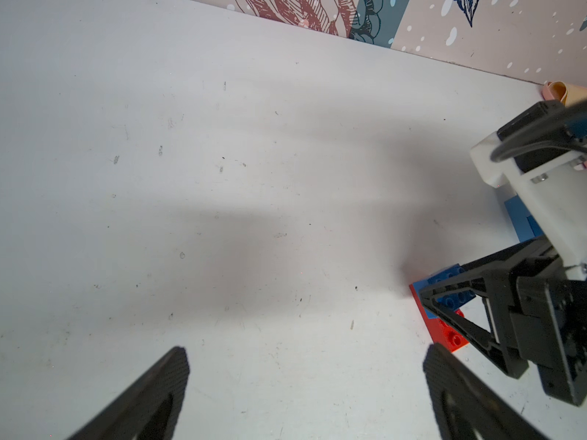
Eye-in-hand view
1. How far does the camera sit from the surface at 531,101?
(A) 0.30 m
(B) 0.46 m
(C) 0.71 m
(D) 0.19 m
B
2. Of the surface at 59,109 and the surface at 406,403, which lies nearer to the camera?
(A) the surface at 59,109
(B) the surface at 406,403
B
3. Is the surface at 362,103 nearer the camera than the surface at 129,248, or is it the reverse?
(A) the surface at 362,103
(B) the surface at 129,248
B
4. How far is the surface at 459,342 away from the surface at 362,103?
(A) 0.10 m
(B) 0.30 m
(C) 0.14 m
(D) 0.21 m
B
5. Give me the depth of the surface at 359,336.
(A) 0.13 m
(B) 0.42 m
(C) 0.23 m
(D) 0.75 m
C
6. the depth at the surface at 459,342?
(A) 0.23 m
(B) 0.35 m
A
